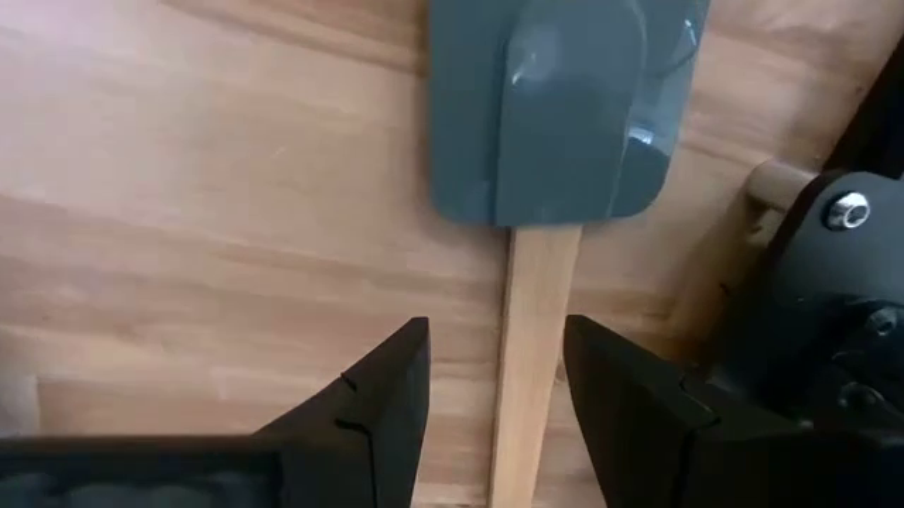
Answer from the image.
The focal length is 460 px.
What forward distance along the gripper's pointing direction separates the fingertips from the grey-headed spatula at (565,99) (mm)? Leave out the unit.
14
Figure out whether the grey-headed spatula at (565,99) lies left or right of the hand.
right
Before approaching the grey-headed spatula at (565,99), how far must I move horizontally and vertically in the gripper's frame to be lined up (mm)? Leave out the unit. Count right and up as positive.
(13, 53)
